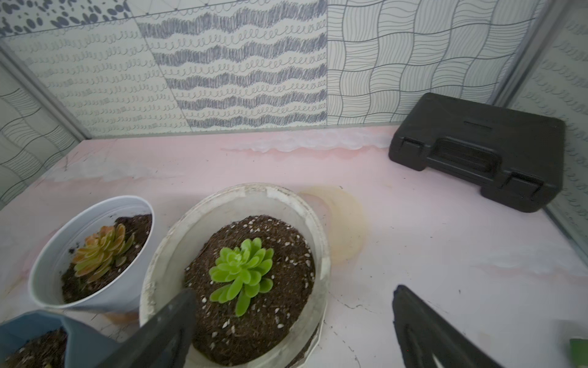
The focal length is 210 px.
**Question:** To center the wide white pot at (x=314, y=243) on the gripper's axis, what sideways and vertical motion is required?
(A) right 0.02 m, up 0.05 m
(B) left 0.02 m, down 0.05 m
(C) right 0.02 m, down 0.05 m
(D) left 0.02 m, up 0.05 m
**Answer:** C

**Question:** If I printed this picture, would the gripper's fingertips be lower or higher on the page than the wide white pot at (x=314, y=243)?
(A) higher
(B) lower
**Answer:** B

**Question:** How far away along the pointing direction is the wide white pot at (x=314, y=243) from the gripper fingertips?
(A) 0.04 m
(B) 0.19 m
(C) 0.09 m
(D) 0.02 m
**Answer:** C

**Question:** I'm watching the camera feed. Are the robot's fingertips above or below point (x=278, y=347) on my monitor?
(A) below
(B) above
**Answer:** B

